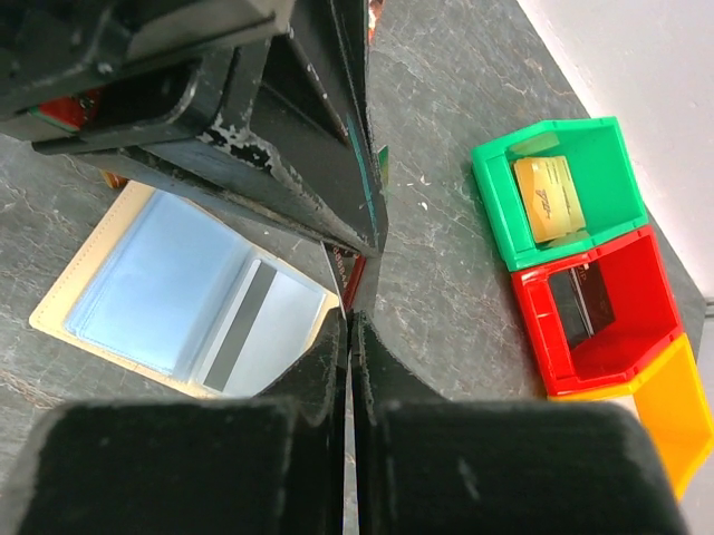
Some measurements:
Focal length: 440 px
- I'd like the distance from the camera to the red bin near 591,300. Roughly is fine.
- 49 centimeters
- checking depth order, the spot at 688,83 or the spot at 349,250 nearer the camera?
- The spot at 349,250
- Tell me the distance from the viewpoint to the yellow bin near 668,424. Roughly is fine.
- 48 centimeters
- Would the green bin near 558,190 be more than 20 centimeters from the camera in this shot? Return a boolean.
- True
- how about the spot at 25,113, is it farther than 5.1 centimeters from the camera
Return a boolean.
- True
- If you measured from the camera, how much farther would the spot at 648,371 be than the spot at 184,419? Roughly is fine.
- 37 centimeters
